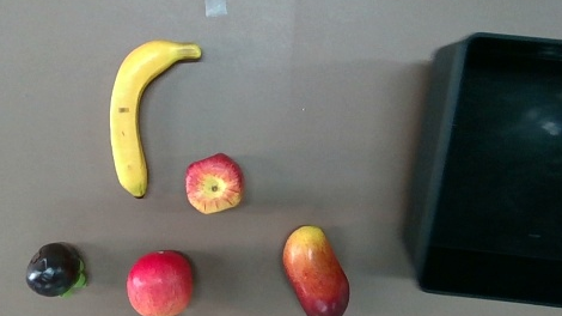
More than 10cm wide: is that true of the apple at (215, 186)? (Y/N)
N.

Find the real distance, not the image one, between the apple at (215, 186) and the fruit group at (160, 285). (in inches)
Just about 5.1in.

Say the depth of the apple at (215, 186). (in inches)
20.0in from the camera.

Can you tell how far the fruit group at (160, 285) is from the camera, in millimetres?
That's 522mm.

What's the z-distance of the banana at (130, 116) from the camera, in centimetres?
Looks like 52.6cm.

